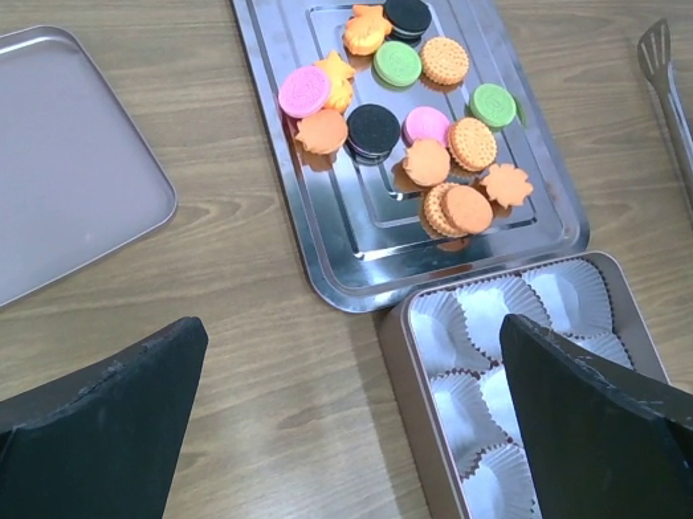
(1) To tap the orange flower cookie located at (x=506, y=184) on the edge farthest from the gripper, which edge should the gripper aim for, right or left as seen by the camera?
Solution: Right
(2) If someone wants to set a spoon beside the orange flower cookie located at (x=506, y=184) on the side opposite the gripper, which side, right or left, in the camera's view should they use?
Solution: Right
